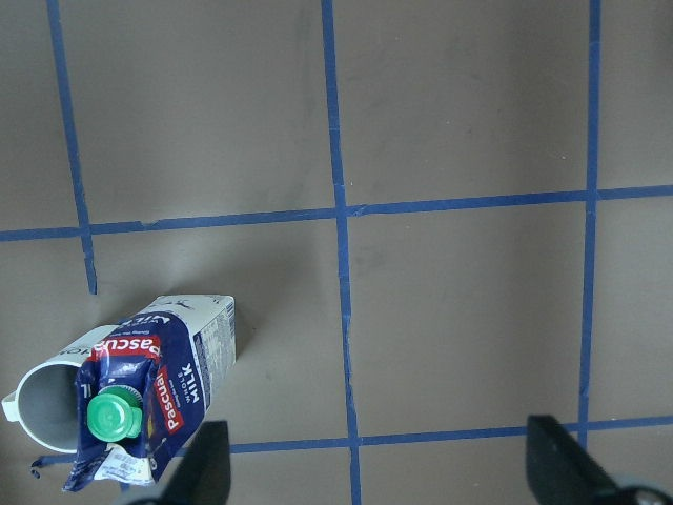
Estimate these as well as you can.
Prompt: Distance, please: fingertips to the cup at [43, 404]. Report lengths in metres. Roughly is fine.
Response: 0.38 m

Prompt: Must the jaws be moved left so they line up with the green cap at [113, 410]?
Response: Yep

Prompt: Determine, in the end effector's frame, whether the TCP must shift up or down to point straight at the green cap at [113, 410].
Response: Down

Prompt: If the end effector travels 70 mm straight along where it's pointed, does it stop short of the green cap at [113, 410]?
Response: Yep

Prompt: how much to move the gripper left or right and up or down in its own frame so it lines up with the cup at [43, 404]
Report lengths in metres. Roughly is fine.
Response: Left by 0.27 m / down by 0.10 m

